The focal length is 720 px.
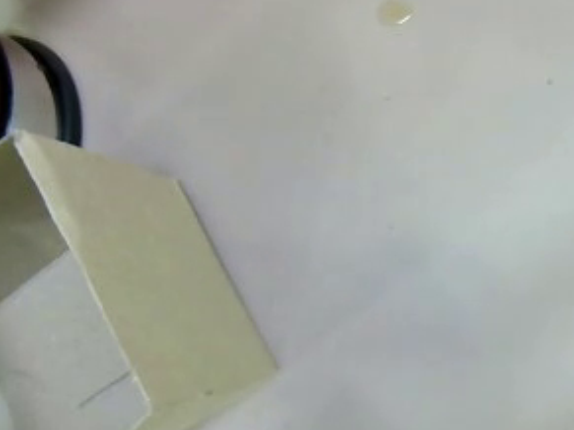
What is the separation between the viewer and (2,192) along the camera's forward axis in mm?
215

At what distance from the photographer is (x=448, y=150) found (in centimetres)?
24.0

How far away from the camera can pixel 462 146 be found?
239 mm

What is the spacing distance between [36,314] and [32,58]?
10.6 cm

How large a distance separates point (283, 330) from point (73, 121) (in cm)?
12.6

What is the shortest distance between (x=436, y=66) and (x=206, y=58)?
9.0 centimetres

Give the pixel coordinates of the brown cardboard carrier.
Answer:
(85, 296)

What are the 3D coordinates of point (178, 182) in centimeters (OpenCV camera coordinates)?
(-4.1, -1.3, 27.1)

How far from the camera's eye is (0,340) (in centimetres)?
28.9

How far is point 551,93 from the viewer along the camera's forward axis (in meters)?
0.23

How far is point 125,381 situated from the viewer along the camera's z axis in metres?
0.27

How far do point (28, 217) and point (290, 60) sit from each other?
0.11 metres

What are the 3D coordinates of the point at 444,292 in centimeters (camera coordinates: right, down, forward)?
(5.2, 2.6, 23.4)

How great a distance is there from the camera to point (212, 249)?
25.9 centimetres

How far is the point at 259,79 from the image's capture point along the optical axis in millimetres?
267

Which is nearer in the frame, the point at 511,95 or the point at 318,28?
the point at 511,95

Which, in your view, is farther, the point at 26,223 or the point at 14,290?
the point at 14,290

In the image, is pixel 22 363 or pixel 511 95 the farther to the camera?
pixel 22 363
